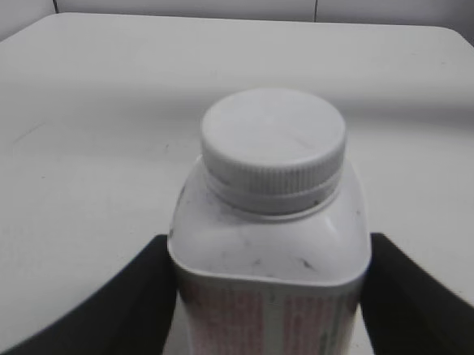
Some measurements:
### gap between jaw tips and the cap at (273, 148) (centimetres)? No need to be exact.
4 centimetres

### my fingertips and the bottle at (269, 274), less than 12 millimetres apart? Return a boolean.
false

